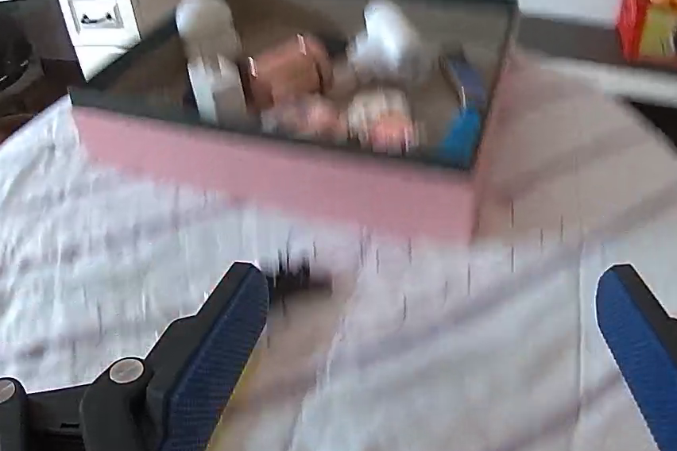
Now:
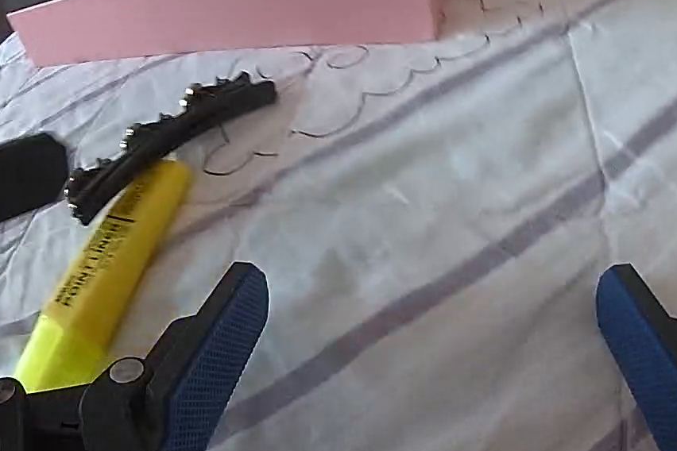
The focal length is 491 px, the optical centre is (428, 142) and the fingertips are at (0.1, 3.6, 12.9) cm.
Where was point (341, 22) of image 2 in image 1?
[389, 216]
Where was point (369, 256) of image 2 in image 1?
[400, 444]
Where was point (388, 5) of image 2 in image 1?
[432, 215]
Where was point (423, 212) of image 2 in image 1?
[442, 417]
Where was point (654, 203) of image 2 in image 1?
[611, 440]
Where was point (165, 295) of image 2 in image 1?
[239, 450]
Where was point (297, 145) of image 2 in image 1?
[347, 340]
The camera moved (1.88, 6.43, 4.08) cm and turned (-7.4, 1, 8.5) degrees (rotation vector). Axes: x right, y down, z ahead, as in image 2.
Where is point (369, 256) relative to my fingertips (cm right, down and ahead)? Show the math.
Match in image 1: (400, 444)
Lens distortion: too large to triangulate
Depth: about 13.1 cm
Right of the camera = (x - centre x) * depth / focal length = (369 - 428) * 13.1 / 491 = -1.6 cm
Down from the camera = (y - centre y) * depth / focal length = (256 - 142) * 13.1 / 491 = 3.0 cm
Offset = (right, down, depth) - fingertips = (-1.6, 3.0, 13.1) - (0.1, 3.6, 12.9) = (-1.7, -0.6, 0.2) cm
Is that point where the fingertips would close? yes
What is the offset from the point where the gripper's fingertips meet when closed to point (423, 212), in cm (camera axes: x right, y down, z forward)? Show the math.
Match in image 1: (442, 417)
Lens distortion: too large to triangulate
Depth: about 14.1 cm
Right of the camera = (x - centre x) * depth / focal length = (423 - 428) * 14.1 / 491 = -0.1 cm
Down from the camera = (y - centre y) * depth / focal length = (212 - 142) * 14.1 / 491 = 2.0 cm
Offset = (right, down, depth) - fingertips = (-0.1, 2.0, 14.1) - (0.1, 3.6, 12.9) = (-0.2, -1.6, 1.2) cm
Is that point where the fingertips would close? no
